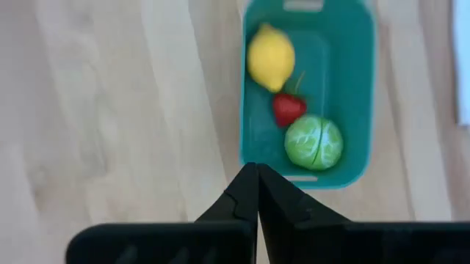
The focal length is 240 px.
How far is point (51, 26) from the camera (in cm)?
21.5
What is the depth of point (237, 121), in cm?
23.3
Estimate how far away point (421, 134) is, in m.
0.248
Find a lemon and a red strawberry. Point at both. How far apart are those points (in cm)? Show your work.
Lemon: pixel (272, 54), depth ≈ 19.5 cm
Red strawberry: pixel (289, 105), depth ≈ 21.1 cm
Gap in the image plane ≈ 4.4 cm
Depth gap = 21.1 − 19.5 = 1.6 cm
Distance = √(gap in the image plane² + depth gap²) = √(4.4² + 1.6²) = 4.7 cm
